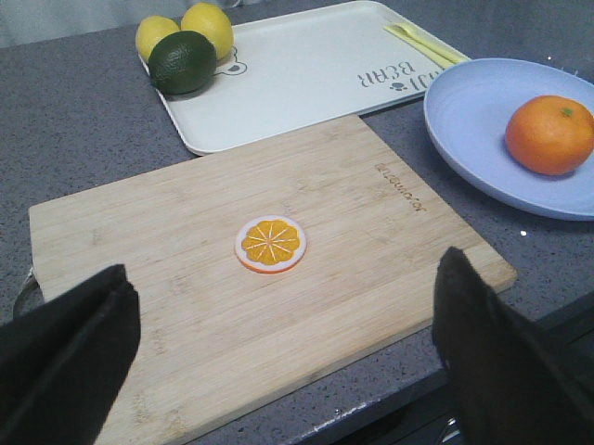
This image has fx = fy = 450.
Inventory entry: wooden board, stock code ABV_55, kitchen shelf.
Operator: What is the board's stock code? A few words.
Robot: Stock code ABV_55
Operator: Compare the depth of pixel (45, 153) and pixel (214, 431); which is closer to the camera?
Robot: Pixel (214, 431) is closest.
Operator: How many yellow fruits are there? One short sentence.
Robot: There are two yellow fruits.
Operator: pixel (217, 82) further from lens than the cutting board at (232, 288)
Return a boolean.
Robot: True
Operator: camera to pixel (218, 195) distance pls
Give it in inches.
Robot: 15.9 in.
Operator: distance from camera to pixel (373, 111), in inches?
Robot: Approximately 20.3 in.
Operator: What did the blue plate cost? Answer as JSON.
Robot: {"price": null, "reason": "can't tell from the photo"}
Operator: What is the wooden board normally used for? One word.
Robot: Cutting
